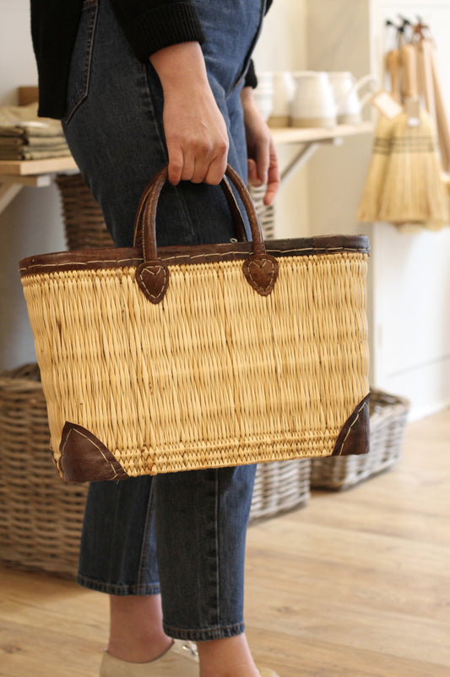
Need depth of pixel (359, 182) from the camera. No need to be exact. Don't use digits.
ten feet
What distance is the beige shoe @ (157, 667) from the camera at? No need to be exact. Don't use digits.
six feet
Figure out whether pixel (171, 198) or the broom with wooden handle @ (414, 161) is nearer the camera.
pixel (171, 198)
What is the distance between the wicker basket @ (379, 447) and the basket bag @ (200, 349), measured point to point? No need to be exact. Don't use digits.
four feet
